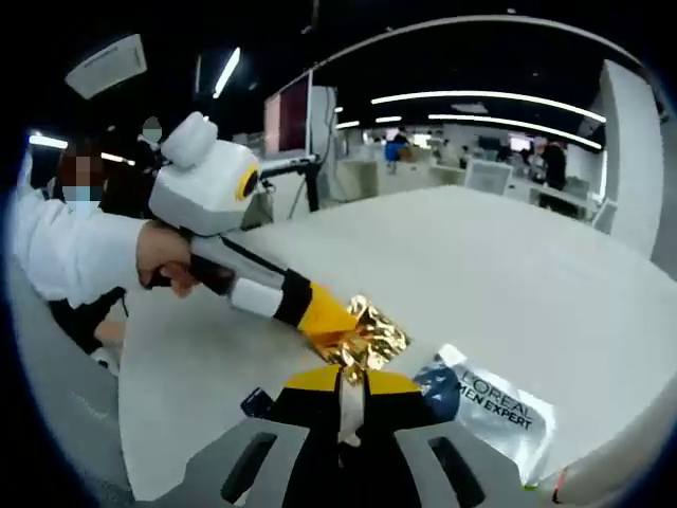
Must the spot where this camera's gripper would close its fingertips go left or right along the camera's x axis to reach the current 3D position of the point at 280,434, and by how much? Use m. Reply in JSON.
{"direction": "left", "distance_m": 0.032}

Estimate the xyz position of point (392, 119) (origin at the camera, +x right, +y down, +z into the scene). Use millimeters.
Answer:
(861, -3074, 3983)

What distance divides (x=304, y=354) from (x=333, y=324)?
0.036m

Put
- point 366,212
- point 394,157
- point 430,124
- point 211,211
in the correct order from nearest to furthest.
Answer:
point 211,211
point 366,212
point 394,157
point 430,124

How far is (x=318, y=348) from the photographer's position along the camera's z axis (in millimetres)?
166

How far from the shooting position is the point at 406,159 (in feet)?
8.266

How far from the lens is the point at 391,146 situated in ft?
8.620

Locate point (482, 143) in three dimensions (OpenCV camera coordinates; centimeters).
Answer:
(251.0, -231.7, 331.4)

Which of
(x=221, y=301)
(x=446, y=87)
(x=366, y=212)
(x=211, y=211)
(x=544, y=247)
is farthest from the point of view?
(x=446, y=87)

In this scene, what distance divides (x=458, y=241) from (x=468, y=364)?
0.256 m

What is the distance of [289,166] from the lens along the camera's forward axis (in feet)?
1.635

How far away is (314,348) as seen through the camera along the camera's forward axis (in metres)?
0.168

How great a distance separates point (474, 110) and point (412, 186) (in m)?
2.746

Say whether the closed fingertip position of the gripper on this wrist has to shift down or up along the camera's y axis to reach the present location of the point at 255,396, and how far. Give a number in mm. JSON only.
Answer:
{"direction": "down", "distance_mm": 24}

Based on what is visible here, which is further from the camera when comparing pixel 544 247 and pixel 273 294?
pixel 544 247

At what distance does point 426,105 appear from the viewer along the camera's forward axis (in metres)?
3.533

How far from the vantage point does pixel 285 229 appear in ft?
1.402

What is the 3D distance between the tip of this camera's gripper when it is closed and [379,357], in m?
0.033

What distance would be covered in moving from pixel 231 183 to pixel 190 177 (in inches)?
1.12

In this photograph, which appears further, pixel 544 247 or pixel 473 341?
pixel 544 247

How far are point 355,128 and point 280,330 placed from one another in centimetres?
507.1

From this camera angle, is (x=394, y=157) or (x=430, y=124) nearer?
(x=394, y=157)

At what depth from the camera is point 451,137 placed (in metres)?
3.603

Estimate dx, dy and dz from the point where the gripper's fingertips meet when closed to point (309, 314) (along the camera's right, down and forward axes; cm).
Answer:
(-4.1, -2.0, 2.3)

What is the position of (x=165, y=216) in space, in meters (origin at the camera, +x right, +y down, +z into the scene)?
(-0.122, -0.031, 0.106)

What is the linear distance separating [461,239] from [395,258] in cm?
14.6

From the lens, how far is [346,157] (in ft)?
11.053
